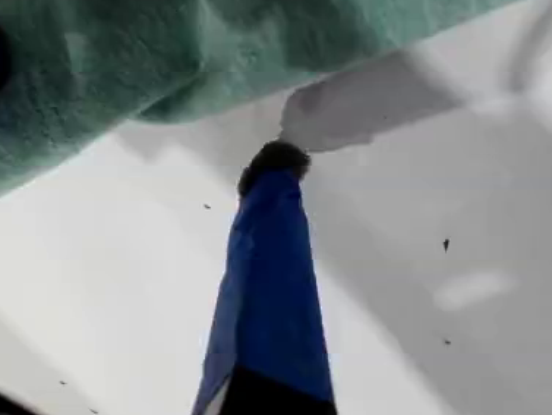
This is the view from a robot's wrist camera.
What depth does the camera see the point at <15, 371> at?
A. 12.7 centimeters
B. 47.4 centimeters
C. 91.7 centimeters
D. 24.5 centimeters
D. 24.5 centimeters
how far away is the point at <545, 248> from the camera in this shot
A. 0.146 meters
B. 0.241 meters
A. 0.146 meters
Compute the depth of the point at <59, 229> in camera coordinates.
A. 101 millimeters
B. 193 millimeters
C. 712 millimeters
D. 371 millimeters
B. 193 millimeters
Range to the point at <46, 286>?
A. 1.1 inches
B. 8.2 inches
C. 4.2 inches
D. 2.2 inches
B. 8.2 inches
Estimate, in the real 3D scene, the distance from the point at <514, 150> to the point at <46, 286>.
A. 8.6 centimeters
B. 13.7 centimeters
B. 13.7 centimeters
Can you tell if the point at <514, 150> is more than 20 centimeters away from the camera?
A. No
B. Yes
A. No
